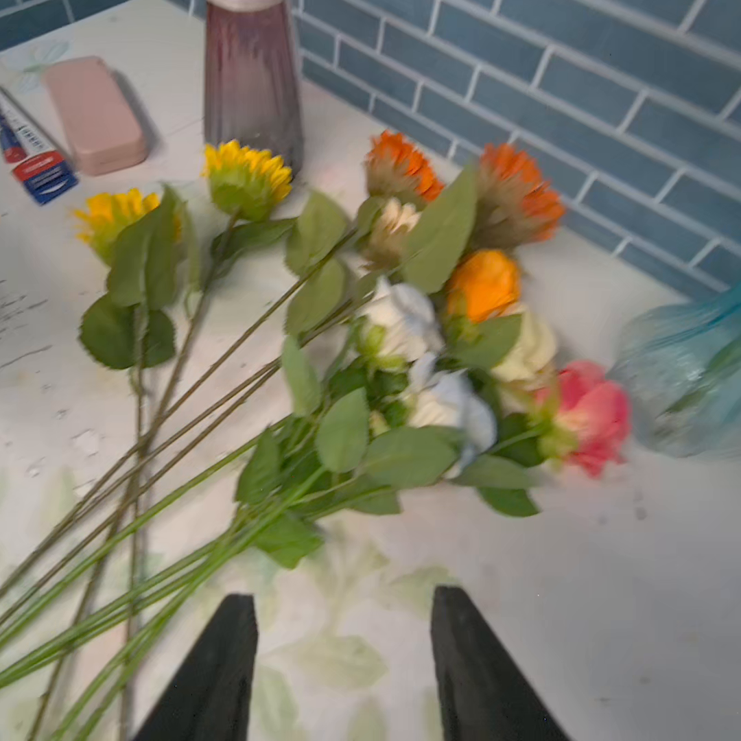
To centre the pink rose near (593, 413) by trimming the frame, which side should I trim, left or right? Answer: Left.
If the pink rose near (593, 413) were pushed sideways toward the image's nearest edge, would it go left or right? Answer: Right.
